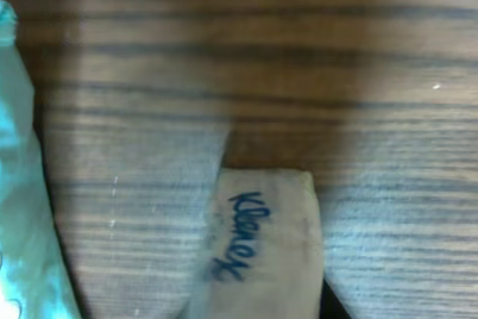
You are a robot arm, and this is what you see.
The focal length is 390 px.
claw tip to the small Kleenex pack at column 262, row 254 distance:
1.1 inches
